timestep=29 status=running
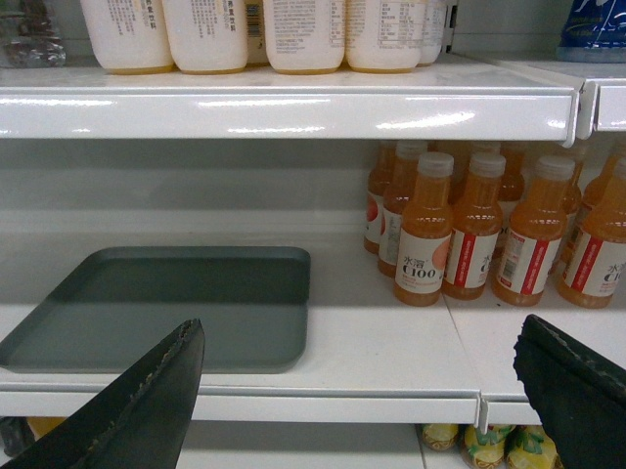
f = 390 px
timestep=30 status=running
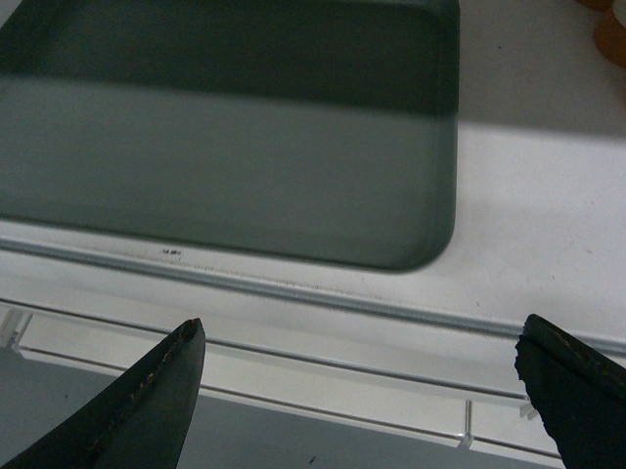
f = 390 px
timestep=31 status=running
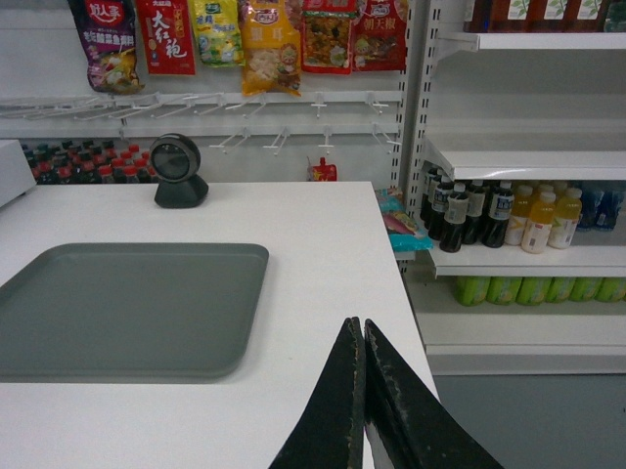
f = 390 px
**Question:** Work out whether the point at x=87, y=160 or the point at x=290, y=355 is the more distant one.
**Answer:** The point at x=87, y=160.

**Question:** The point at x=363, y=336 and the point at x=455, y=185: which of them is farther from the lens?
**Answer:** The point at x=455, y=185.

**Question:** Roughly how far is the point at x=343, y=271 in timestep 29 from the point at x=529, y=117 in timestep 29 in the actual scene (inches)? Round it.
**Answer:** 14 inches.

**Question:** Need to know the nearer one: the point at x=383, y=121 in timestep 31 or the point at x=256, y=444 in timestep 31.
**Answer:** The point at x=256, y=444 in timestep 31.

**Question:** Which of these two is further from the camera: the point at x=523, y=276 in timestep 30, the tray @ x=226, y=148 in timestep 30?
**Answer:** The tray @ x=226, y=148 in timestep 30.

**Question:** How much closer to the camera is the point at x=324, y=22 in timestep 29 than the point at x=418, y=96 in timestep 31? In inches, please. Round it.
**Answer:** 35 inches.

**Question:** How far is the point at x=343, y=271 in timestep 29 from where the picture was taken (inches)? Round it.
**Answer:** 23 inches.

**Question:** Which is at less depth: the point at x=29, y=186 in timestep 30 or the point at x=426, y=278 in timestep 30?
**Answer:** The point at x=426, y=278 in timestep 30.

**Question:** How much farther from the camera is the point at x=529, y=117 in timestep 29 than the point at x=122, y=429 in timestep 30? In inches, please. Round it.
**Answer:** 8 inches.

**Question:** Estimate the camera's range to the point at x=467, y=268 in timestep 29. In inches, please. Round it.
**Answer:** 20 inches.

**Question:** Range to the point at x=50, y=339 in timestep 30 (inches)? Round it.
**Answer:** 31 inches.

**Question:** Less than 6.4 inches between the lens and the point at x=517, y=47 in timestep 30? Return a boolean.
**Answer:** False

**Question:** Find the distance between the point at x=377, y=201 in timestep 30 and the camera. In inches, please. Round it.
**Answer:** 9 inches.

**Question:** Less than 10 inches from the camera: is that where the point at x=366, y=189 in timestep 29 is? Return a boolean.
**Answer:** False

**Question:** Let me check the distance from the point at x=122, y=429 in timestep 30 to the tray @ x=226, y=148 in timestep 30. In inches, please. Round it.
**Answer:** 8 inches.

